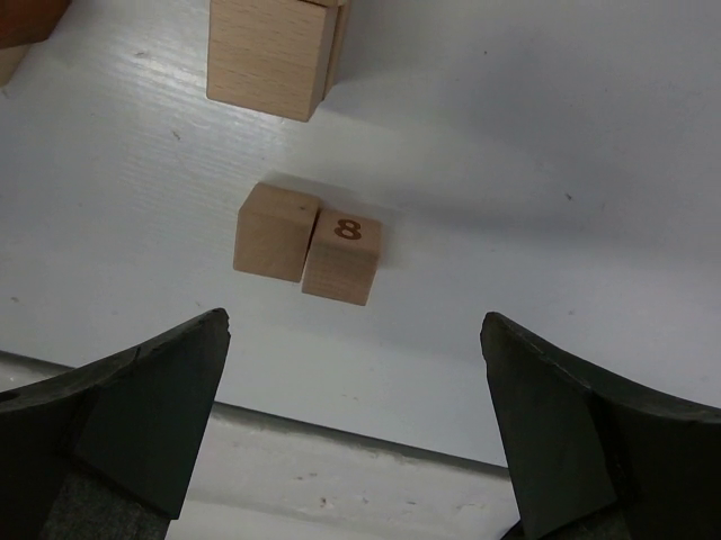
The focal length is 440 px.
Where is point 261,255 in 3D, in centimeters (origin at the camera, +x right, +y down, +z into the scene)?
(-4.6, -0.5, 19.0)

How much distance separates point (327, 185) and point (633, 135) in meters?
0.133

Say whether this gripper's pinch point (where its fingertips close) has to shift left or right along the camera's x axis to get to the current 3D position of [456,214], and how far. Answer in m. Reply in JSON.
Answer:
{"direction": "right", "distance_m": 0.046}

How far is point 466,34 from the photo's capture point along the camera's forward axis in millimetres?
168

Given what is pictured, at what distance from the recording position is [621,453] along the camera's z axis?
2.60 inches

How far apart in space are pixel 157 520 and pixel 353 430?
0.203 meters

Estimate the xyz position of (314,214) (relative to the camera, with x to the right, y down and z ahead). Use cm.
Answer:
(-2.4, -2.3, 19.3)

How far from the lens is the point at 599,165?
193mm

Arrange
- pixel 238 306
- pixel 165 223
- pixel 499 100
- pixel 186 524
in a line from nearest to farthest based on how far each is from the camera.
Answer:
pixel 499 100
pixel 165 223
pixel 238 306
pixel 186 524

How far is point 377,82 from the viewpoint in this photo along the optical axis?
0.584ft

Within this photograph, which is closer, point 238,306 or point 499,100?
point 499,100

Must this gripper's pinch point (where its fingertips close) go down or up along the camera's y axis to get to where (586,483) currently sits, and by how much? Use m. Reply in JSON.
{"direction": "down", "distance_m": 0.019}

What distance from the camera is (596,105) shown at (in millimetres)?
180

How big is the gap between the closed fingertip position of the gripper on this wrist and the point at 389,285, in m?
0.084

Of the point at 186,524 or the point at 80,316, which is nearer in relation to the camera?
the point at 80,316

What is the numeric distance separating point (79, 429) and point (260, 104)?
3.61 inches

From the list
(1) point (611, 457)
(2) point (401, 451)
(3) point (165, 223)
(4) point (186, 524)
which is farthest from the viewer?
(4) point (186, 524)

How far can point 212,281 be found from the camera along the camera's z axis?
23.4cm

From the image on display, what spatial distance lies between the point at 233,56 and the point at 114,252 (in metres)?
0.151

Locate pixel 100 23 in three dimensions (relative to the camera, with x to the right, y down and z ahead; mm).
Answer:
(-104, -95, 170)

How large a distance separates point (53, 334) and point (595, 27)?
12.41 inches

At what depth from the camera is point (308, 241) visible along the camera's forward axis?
0.611ft

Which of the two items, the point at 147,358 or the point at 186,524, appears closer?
the point at 147,358

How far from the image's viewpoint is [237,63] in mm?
120

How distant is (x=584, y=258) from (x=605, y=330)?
0.052m

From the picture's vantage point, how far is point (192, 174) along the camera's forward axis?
20.2cm

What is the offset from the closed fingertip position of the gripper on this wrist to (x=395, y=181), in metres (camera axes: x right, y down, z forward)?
(0.017, -0.057, 0.051)
